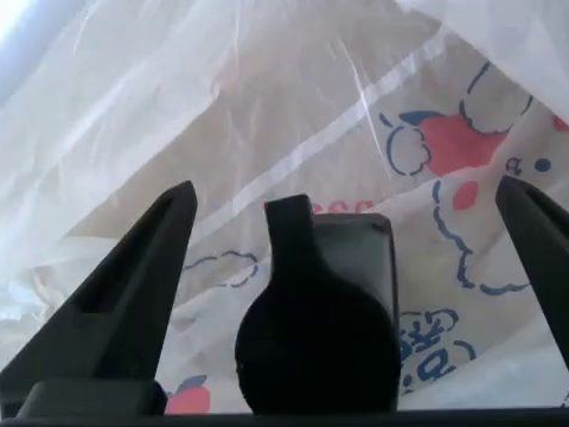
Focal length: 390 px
Input: Does the point at x=27, y=114 lie beyond 20 inches of the camera?
Output: no
Input: For the log: distance between the point at x=411, y=203 and the point at x=171, y=45 (inches)? A rough figure will do. Digits only.
Output: 6
Input: How far back from the point at x=103, y=297 is the point at x=343, y=97 along the optical axis (inches)? A rough figure will do. Digits only.
Output: 4
Input: Any idea how far the point at x=343, y=97 is from the point at x=153, y=174 (inches)? A rough figure will do. Digits only.
Output: 4
Input: Range to the point at x=171, y=45 (inches)? A rough figure will do. Digits only.
Output: 9
Input: The point at x=349, y=179 — depth (inches)? A rough figure will do. Digits only.
Output: 8
Input: Work out how far the point at x=27, y=114 is from the point at x=349, y=179. Measure in inches. A rough figure will do. Digits only.
Output: 7
Input: As seen in the photo, which lies farther from the camera: the point at x=153, y=174 or the point at x=411, y=203?
Output: point at x=153, y=174
